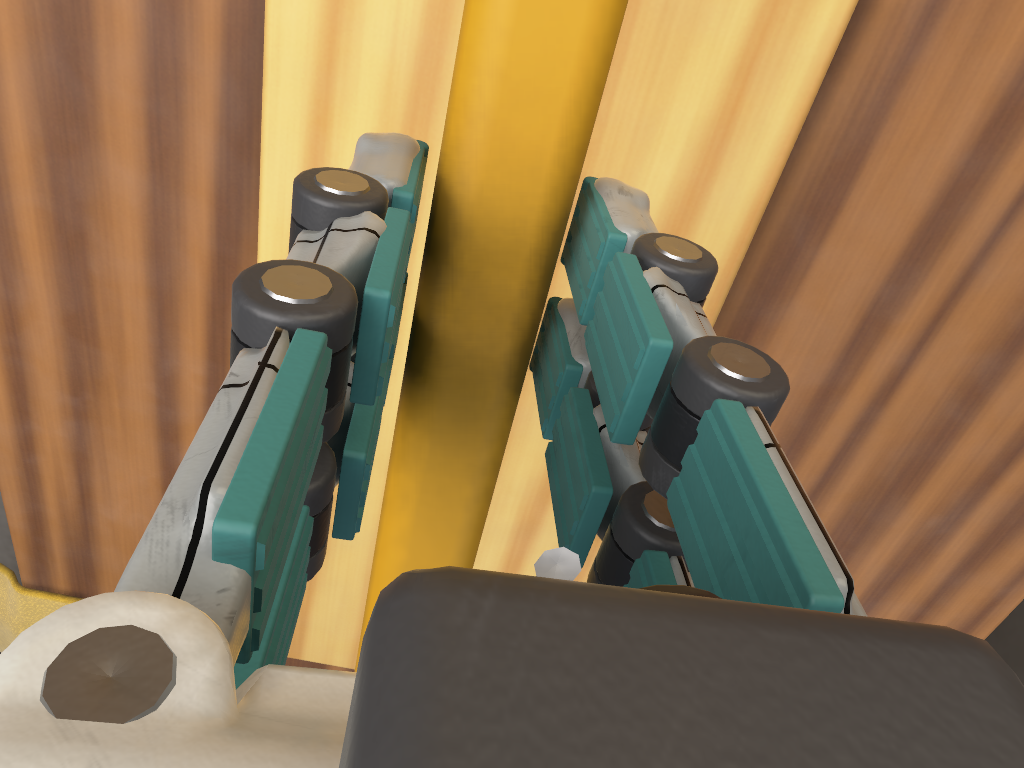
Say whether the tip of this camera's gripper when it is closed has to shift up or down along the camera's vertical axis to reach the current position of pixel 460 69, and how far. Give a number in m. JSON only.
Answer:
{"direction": "up", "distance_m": 0.038}

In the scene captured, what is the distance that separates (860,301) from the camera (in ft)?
1.60

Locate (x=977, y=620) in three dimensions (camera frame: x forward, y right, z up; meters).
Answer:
(0.658, 0.396, -0.201)

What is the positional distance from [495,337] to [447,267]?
0.058 ft

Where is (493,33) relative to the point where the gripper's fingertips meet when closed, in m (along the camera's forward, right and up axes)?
(-0.027, 0.002, 0.041)

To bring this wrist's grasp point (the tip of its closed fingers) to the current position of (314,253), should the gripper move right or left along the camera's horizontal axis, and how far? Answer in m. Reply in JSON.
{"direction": "left", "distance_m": 0.023}

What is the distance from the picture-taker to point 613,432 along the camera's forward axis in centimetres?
11.5

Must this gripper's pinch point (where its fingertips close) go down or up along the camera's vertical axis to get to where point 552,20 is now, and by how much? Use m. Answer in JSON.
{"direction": "up", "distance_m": 0.043}

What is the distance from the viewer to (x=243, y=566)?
6.6 cm

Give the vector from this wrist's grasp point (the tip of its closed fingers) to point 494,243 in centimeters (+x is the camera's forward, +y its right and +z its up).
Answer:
(-0.7, 0.2, 1.2)

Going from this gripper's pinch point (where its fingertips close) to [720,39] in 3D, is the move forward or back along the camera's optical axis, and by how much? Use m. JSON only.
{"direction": "forward", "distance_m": 0.227}

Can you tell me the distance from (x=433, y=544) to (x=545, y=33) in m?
0.12

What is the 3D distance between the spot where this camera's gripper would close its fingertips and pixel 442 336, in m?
0.01

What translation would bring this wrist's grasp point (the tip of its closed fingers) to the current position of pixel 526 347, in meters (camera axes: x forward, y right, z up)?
(0.009, 0.008, -0.006)

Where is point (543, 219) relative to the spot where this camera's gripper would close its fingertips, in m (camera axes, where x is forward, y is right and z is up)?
(-0.009, 0.011, 0.016)

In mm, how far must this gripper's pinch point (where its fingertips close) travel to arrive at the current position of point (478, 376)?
16

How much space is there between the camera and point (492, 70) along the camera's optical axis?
12.5 centimetres

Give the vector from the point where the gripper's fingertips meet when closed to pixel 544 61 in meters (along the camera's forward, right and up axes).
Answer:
(-0.025, 0.010, 0.038)

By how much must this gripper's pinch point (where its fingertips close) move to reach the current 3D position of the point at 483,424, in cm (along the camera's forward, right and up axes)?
(1.7, -0.1, -2.3)

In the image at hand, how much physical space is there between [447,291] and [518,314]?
0.01 m
